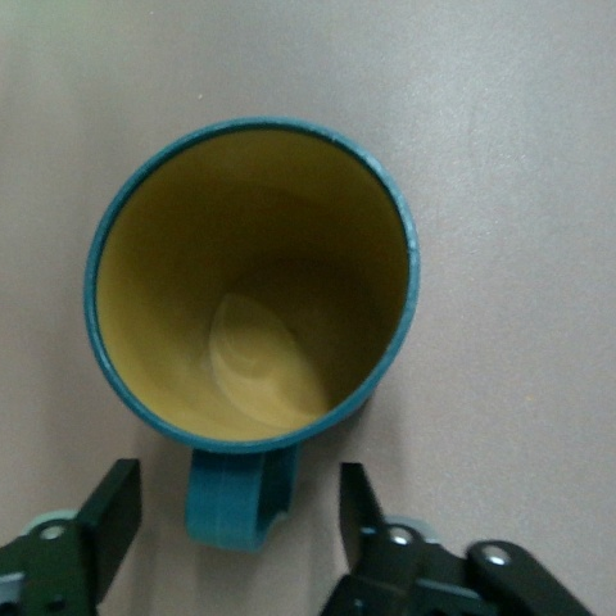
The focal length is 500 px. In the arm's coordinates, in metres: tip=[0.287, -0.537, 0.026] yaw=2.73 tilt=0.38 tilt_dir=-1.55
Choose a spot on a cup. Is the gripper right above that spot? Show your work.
Cup: pixel (250, 279)
Where the gripper would land: (239, 501)
Offset right in the picture ≈ -0.002 m
Offset up in the picture ≈ 0.089 m
Picture right, in the arm's axes = (cos(yaw), sin(yaw)) = (cos(2.73), sin(2.73)) = (-0.916, 0.400)
Picture up, in the arm's axes = (-sin(yaw), cos(yaw)) = (-0.400, -0.916)
Move = offset right * picture right + offset up * picture up = -0.002 * (-0.916, 0.400) + 0.089 * (-0.400, -0.916) = (-0.034, -0.082) m
Target = tip + move = (0.287, -0.537) + (-0.034, -0.082) = (0.253, -0.619) m
Length of the move = sqrt((-0.034)^2 + (-0.082)^2) = 0.089 m
Lined up (within 0.02 m)? 0.089 >= 0.02, so no
